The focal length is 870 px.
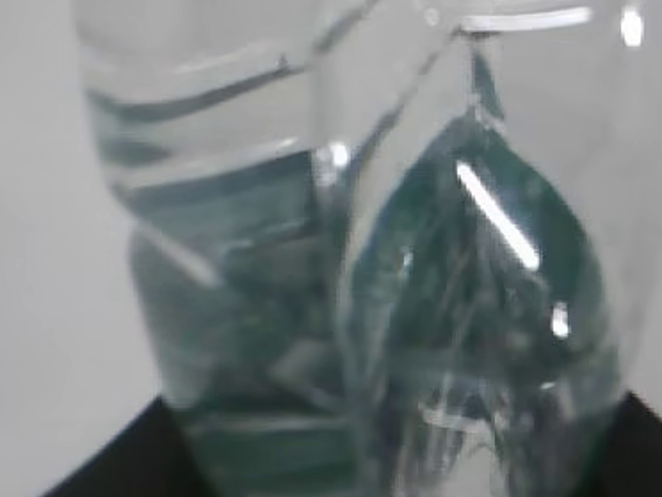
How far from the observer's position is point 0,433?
323 millimetres

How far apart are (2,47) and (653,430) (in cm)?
28.4

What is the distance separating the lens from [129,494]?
0.259 feet

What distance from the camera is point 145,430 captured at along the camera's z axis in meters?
0.089

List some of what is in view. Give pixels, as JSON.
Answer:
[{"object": "bottle", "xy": [390, 207]}]

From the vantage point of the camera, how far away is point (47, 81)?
335 millimetres

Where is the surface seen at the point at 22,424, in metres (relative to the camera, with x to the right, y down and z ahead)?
(-0.110, 0.062, 0.334)

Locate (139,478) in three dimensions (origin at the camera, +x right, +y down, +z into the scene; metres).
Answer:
(-0.017, 0.020, 0.081)

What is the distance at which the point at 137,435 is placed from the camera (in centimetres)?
8.8

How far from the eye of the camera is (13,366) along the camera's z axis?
1.072 ft

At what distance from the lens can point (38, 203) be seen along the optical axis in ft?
1.095

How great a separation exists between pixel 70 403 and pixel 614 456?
30.7cm

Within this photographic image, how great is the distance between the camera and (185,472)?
82 millimetres

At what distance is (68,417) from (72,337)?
1.21 inches
